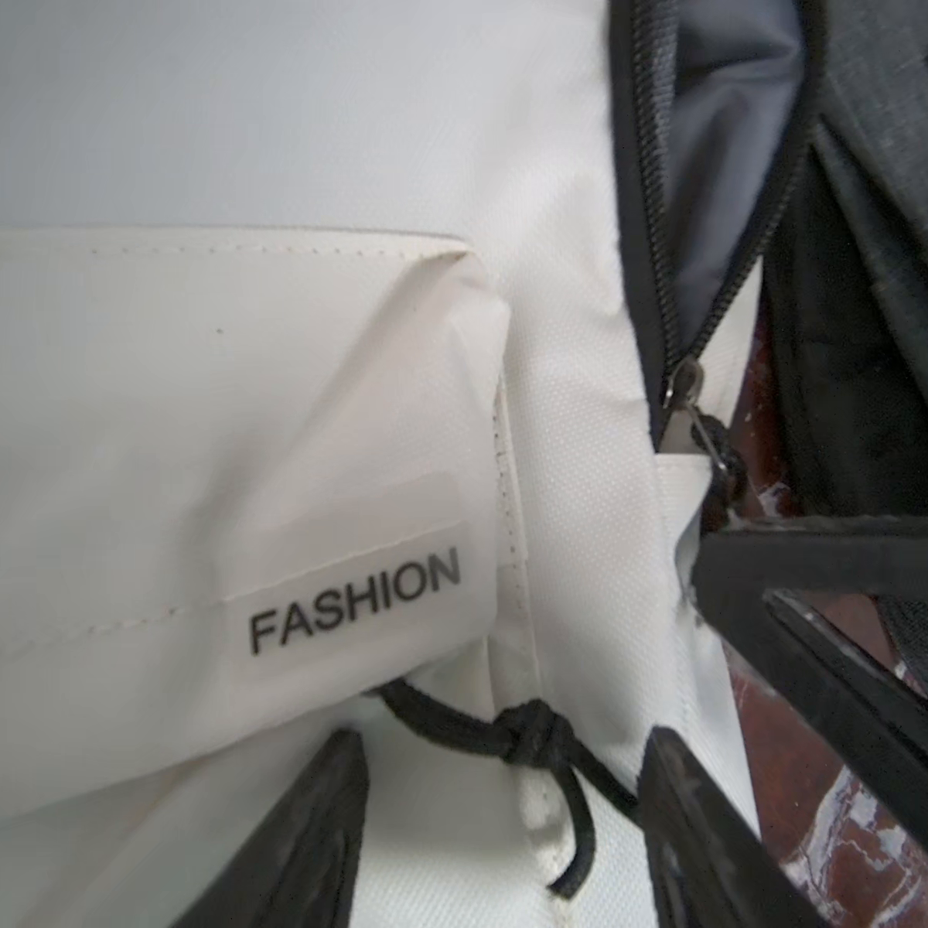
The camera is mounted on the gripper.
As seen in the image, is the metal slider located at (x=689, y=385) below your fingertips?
No.
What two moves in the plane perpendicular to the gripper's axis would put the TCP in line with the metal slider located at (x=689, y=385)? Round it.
To center the metal slider located at (x=689, y=385) on the tool axis, the gripper moves 4 cm right and 5 cm up.
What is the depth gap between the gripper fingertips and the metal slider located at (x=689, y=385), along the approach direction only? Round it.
For the fingertips to be even with the metal slider located at (x=689, y=385), the arm must advance 4 cm.
